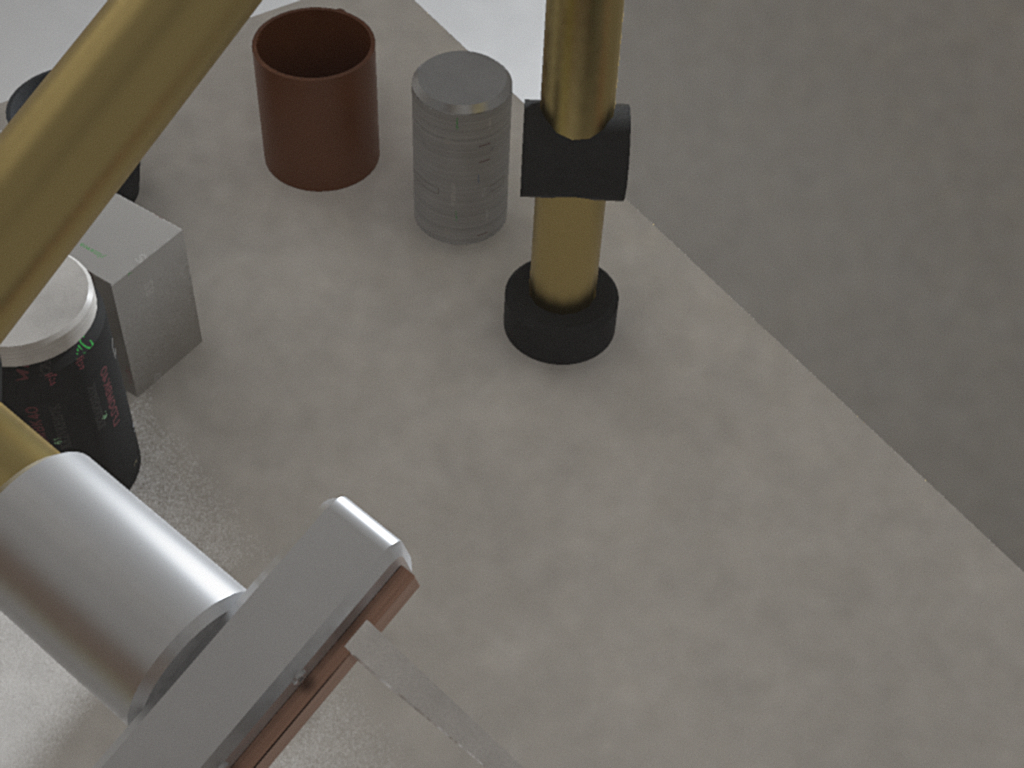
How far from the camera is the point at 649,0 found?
142.1 cm

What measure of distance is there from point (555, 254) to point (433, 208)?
0.138 metres

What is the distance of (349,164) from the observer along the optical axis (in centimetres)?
106.2

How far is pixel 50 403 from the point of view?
0.789 meters

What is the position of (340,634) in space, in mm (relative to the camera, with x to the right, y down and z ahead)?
(-52, 76, 448)

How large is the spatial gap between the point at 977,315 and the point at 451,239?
464 millimetres

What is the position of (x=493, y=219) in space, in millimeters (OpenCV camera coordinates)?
(-13, -114, 1030)

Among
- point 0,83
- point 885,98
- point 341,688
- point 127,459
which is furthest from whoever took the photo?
point 0,83

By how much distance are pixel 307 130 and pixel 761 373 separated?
354 millimetres

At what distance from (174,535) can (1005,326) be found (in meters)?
0.893

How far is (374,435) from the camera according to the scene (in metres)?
0.925

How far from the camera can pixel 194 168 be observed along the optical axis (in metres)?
1.084

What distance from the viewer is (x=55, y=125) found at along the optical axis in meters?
0.509

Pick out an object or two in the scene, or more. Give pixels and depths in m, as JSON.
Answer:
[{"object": "mug", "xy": [317, 113], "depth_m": 1.019}]

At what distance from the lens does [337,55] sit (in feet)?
3.542

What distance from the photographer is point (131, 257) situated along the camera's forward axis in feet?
2.880

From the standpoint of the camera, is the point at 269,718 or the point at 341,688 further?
the point at 341,688

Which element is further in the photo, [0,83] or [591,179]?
[0,83]
